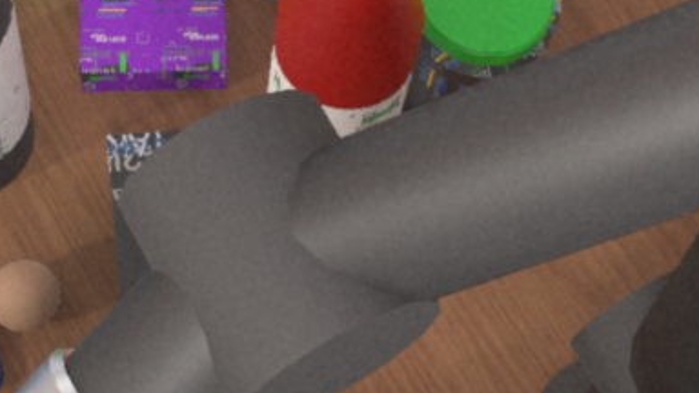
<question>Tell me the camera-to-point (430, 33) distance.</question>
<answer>89.0 centimetres</answer>
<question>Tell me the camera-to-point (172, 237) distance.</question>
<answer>51.1 centimetres</answer>
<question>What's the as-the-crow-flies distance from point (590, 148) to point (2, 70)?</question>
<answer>48.7 centimetres</answer>
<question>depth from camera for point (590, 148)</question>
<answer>45.4 centimetres</answer>
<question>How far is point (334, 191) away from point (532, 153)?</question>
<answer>6.6 centimetres</answer>
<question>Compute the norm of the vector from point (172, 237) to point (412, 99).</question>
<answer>45.7 centimetres</answer>
